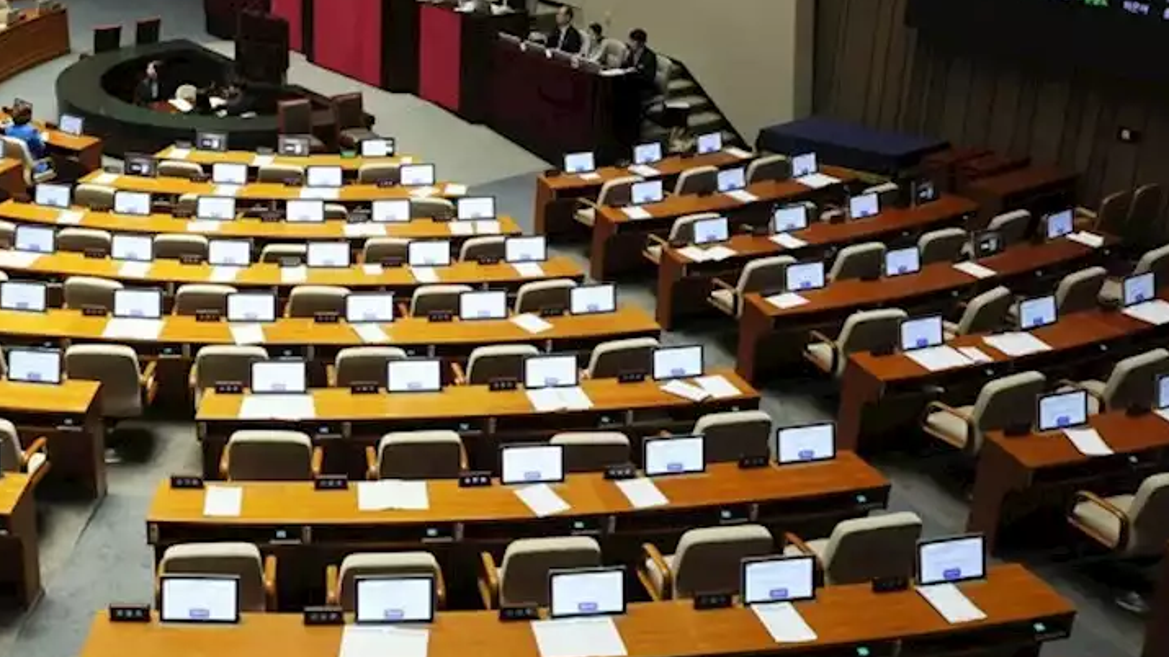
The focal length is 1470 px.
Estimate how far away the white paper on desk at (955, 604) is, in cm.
612.9
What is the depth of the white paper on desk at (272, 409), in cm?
787.5
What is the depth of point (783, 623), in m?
5.980
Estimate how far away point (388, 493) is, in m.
6.938
